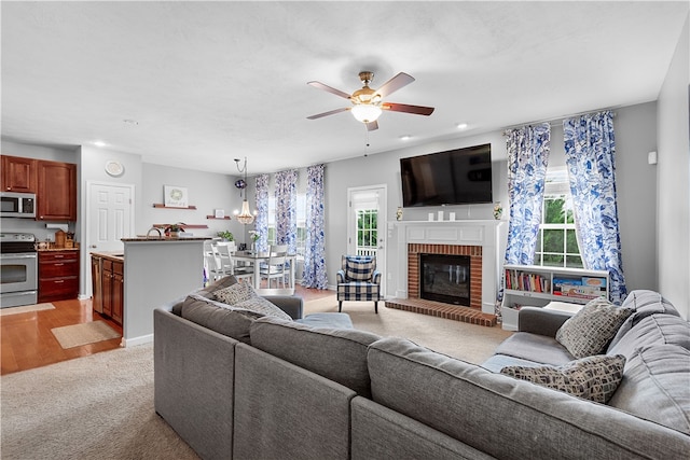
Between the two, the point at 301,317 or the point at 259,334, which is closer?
the point at 259,334

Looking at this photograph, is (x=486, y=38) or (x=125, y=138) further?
(x=125, y=138)

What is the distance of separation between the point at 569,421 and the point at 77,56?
3795 millimetres

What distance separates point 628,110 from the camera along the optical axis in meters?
3.78

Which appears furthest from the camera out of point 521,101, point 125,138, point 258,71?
point 125,138

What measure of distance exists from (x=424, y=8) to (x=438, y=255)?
3804 millimetres

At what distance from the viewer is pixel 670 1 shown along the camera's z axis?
2062mm

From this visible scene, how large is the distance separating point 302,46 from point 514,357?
2.67m

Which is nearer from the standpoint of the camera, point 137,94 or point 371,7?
point 371,7

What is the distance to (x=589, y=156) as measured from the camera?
3930 mm

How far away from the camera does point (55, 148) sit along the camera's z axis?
584 centimetres

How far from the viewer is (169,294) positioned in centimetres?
378

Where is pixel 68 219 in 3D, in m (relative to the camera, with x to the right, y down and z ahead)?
(-4.81, -0.19, 5.87)

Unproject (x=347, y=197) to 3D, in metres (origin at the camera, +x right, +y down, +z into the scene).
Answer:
(0.05, -0.63, 6.61)

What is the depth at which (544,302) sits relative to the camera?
425cm

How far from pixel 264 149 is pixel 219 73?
9.32ft

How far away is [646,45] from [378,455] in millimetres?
3368

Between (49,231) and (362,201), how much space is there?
558 cm

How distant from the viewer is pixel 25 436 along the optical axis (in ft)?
6.68

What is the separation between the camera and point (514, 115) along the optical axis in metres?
4.11

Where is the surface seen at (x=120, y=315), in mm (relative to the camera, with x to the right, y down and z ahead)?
(-2627, 995, 3943)

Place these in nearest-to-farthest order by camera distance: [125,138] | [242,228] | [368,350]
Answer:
1. [368,350]
2. [125,138]
3. [242,228]

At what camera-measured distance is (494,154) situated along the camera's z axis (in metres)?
4.74
